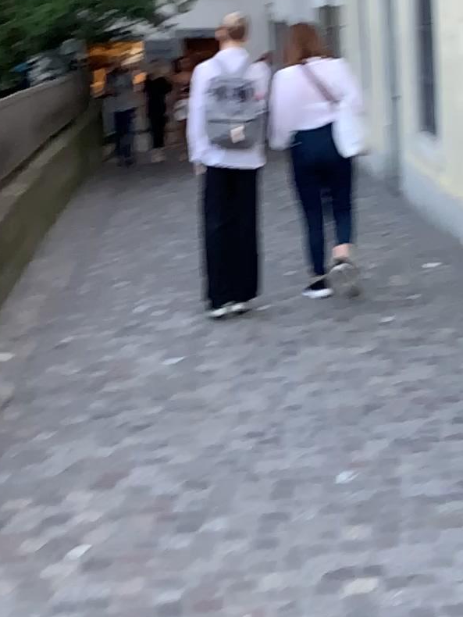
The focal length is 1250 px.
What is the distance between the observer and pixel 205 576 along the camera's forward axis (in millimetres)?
3795

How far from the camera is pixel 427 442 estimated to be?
4750 mm

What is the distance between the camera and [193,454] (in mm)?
4894

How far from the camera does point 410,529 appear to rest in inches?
156

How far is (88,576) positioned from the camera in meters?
3.88
